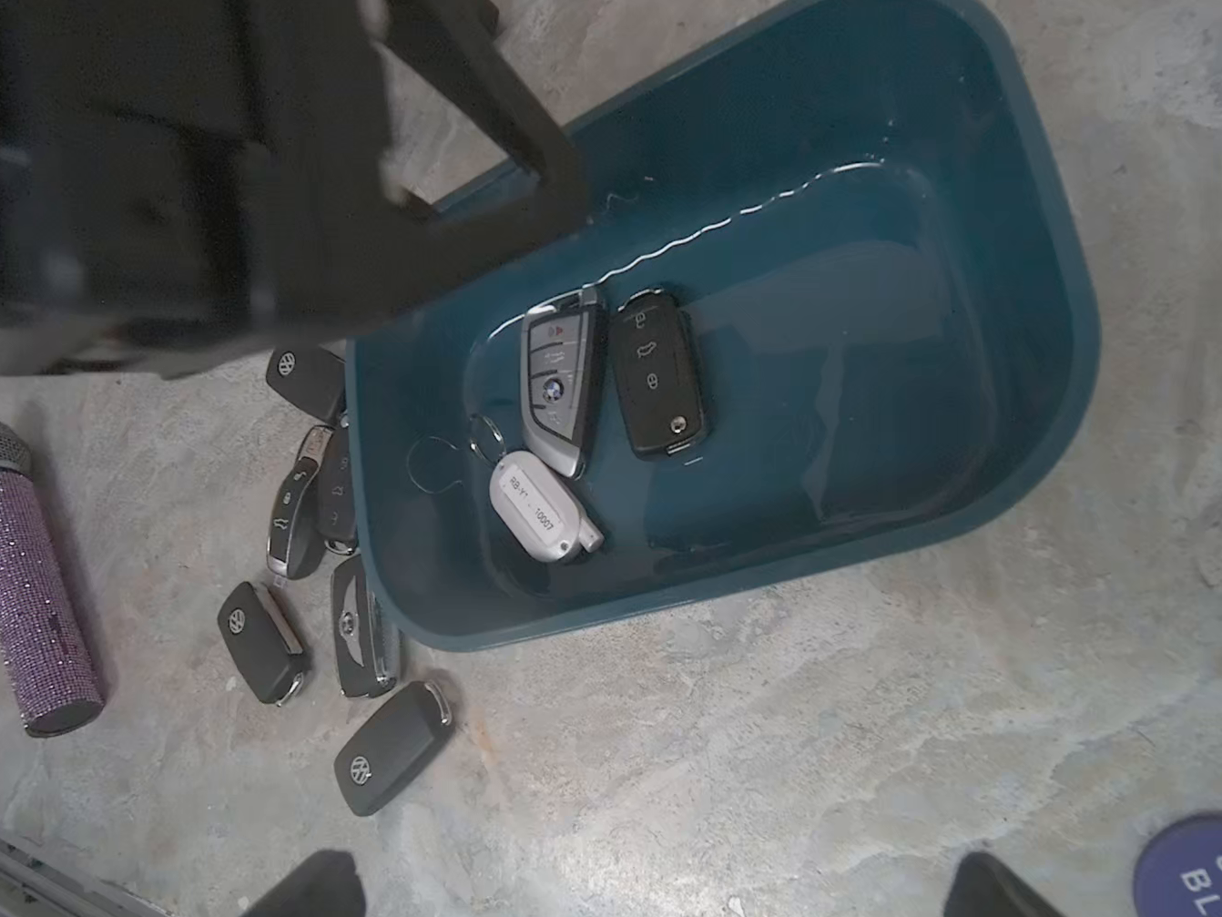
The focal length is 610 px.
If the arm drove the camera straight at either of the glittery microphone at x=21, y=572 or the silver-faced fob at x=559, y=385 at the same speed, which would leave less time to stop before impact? the silver-faced fob
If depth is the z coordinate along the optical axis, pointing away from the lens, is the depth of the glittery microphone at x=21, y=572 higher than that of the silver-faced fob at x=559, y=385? yes
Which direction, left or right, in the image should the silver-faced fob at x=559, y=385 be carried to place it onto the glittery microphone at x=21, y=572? left
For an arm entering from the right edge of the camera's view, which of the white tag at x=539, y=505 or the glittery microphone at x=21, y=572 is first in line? the white tag
